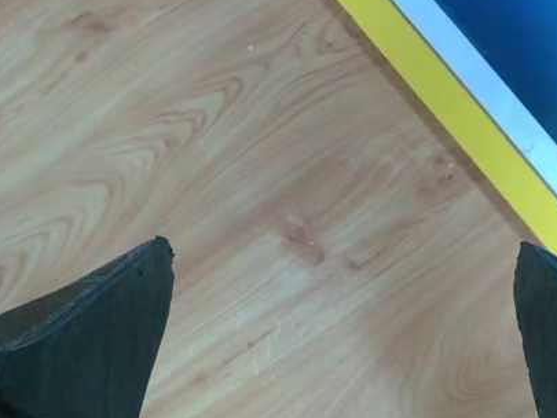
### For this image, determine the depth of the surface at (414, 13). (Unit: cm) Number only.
32.2

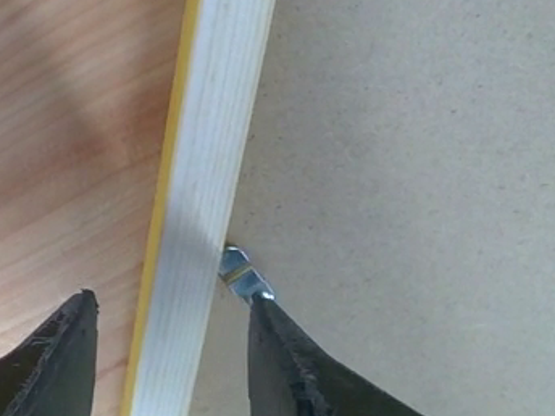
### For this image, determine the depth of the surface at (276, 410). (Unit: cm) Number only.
10.3

